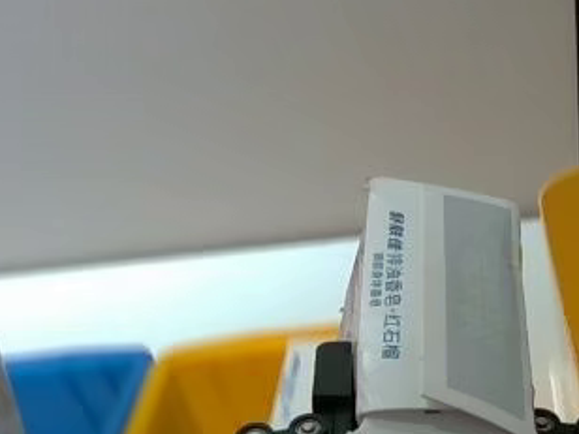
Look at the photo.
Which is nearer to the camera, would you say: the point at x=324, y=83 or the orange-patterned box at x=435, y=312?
the orange-patterned box at x=435, y=312
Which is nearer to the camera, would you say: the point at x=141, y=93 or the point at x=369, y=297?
the point at x=369, y=297
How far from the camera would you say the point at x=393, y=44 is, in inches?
18.1 inches
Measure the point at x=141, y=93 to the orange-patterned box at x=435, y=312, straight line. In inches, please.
15.6 inches
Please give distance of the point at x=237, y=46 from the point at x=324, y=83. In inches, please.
2.3 inches
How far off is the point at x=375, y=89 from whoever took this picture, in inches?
18.8 inches
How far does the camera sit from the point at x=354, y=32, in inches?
18.1 inches
